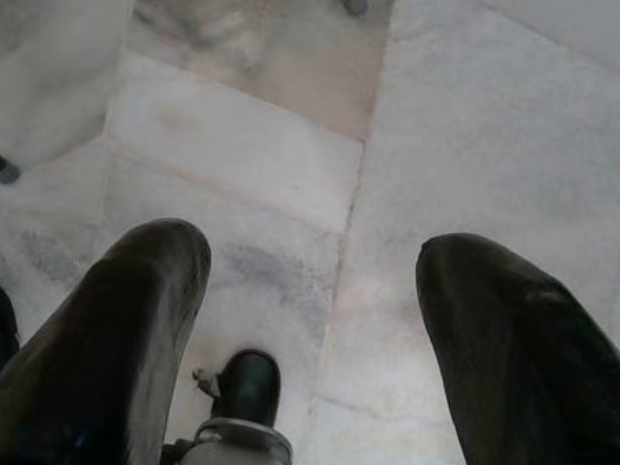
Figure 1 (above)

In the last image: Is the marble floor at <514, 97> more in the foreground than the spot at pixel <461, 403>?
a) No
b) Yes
a) No
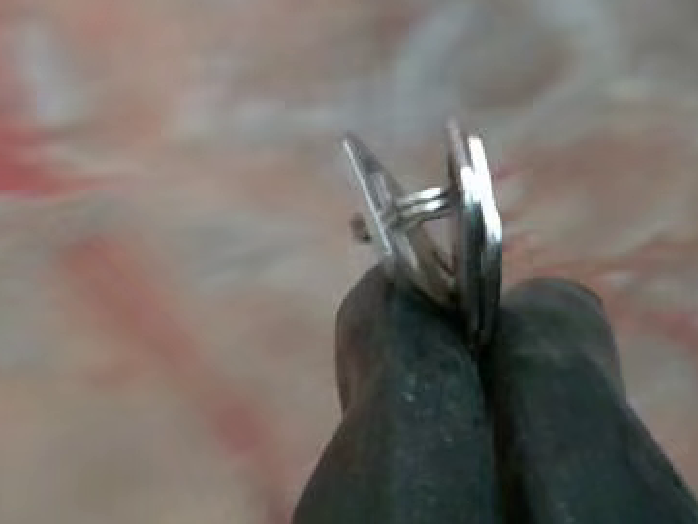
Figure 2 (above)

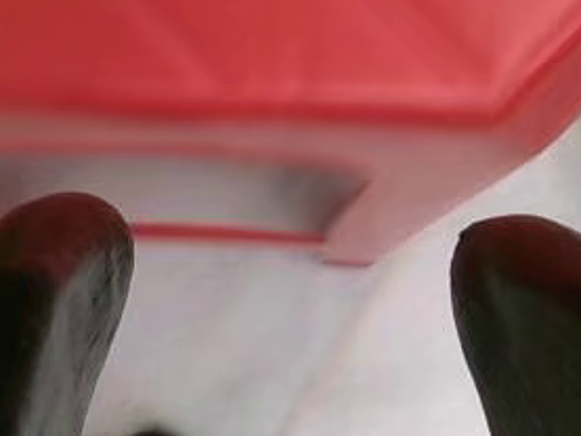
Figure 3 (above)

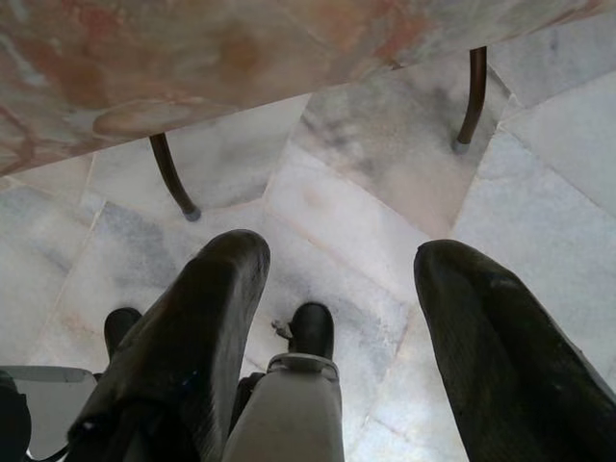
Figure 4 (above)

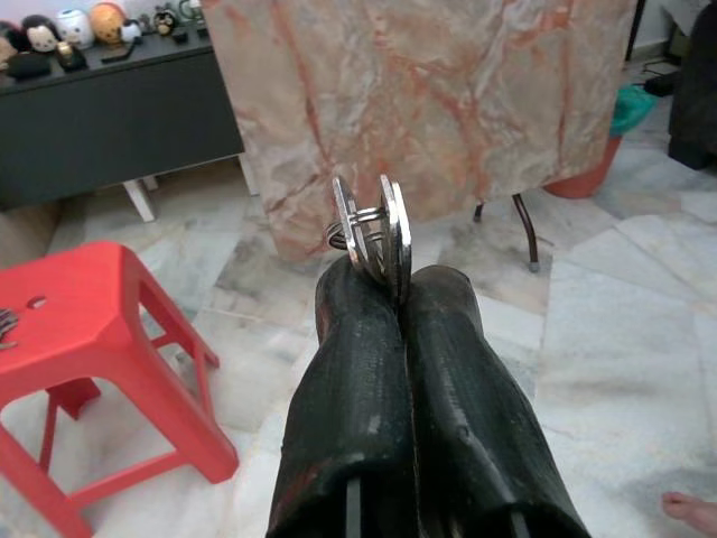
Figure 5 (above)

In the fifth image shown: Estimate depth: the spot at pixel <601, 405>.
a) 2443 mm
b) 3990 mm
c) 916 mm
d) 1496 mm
c) 916 mm
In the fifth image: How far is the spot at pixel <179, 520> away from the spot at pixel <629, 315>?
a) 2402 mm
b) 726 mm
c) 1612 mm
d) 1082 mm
d) 1082 mm
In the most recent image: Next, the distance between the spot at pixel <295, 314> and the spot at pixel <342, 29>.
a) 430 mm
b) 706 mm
b) 706 mm
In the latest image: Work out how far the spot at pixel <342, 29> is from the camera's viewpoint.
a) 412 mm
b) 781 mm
b) 781 mm
